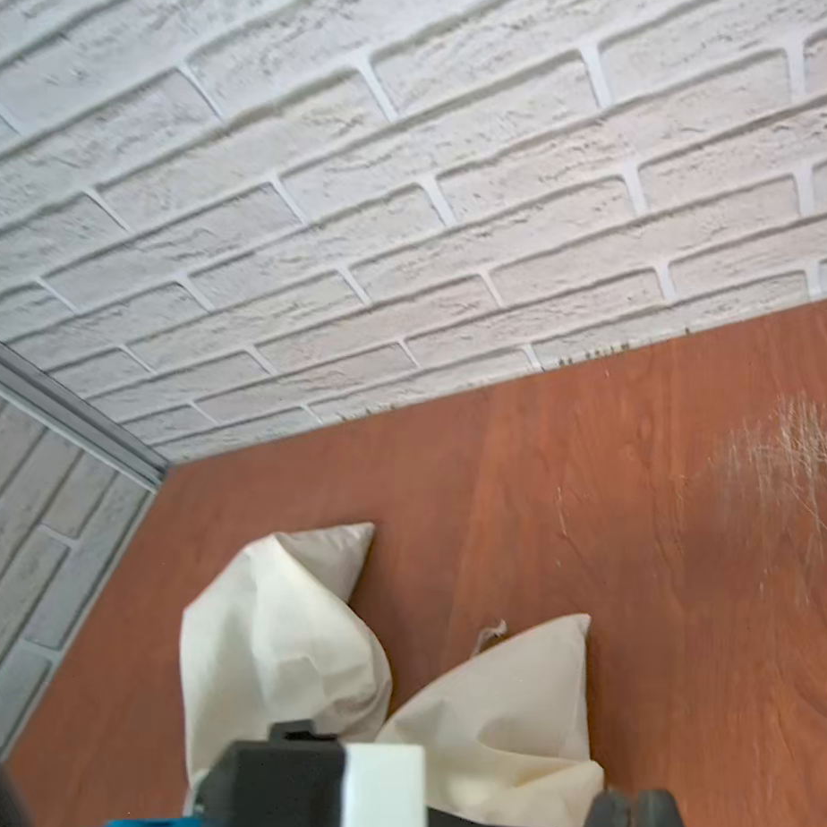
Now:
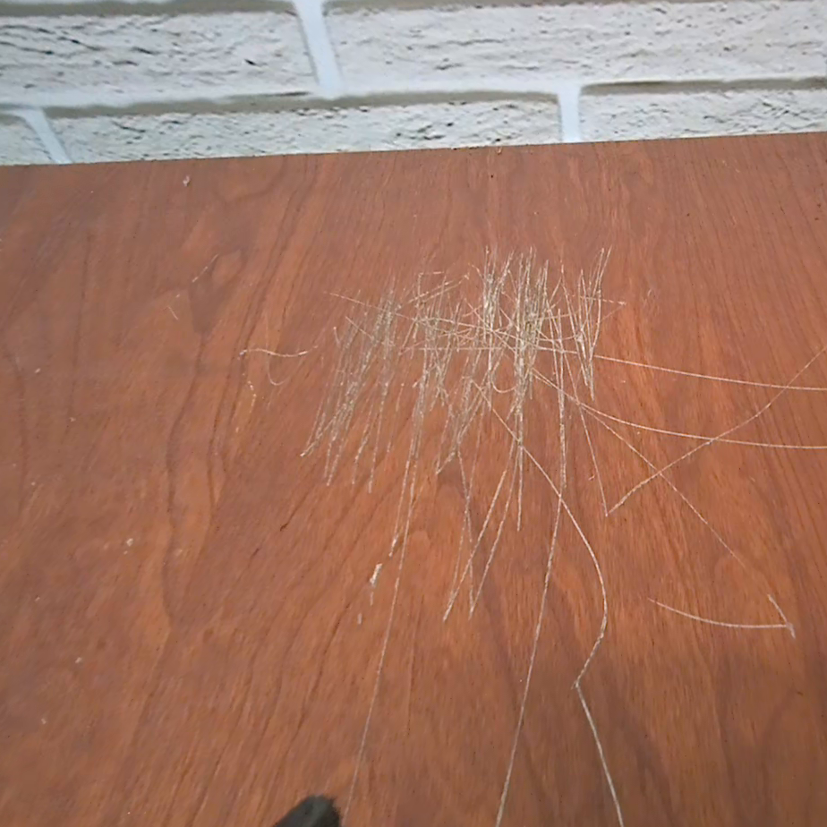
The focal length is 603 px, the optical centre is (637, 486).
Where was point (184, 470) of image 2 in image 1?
[665, 541]
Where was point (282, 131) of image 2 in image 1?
[647, 327]
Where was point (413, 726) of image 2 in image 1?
[791, 650]
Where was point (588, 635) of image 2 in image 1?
out of view
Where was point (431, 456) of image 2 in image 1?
[774, 528]
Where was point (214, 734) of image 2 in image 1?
[714, 652]
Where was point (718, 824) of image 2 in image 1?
out of view
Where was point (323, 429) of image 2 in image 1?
[719, 516]
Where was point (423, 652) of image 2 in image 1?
[789, 620]
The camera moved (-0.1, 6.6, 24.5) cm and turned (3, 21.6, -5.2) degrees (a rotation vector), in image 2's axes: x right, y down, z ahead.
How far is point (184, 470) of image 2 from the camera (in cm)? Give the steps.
Same point in image 1: (665, 541)
Lens distortion: small
Without the rotation = (665, 541) rotated by (-3, -21.6, 5.2) degrees = (423, 569)
Disparity in x = 423 - 184 = 239 px
Pixels from centre = 423 - 637 = -214 px
Depth = (focal length * move right - pixels from centre * move ahead) / disparity = (603 * (-0.1) - (-214) * 24.5) / 239 = (-60.3 - (-5243)) / 239 = 5182.7 / 239 = 21.7 cm
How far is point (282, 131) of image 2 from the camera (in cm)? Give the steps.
Same point in image 1: (647, 327)
Lens distortion: small, but non-square pixels can throw off triangulation
Depth by eye ~ 36.4 cm
